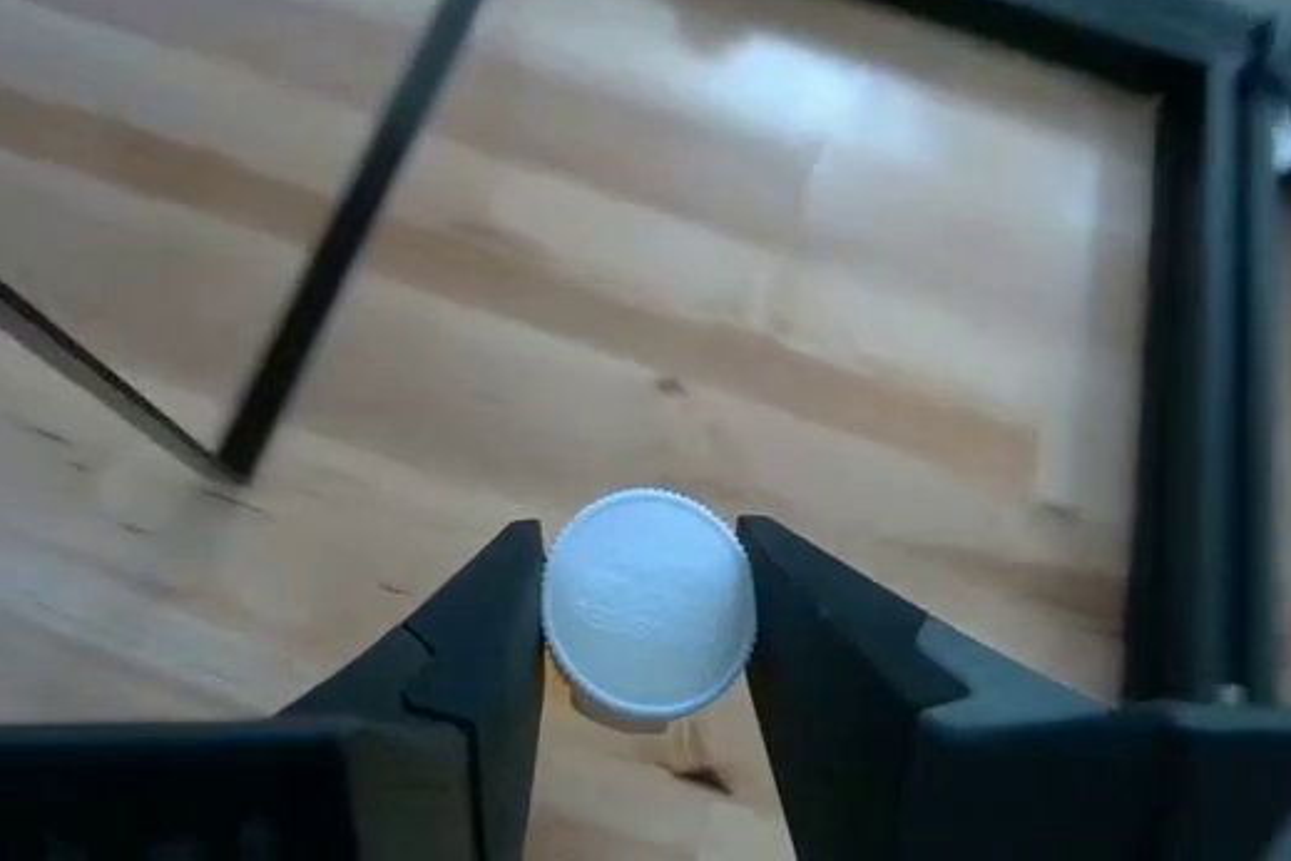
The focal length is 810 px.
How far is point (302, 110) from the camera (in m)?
0.218
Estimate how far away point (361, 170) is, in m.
0.215
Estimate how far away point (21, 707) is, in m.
0.163
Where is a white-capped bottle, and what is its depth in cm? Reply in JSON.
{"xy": [647, 603], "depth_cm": 9.6}
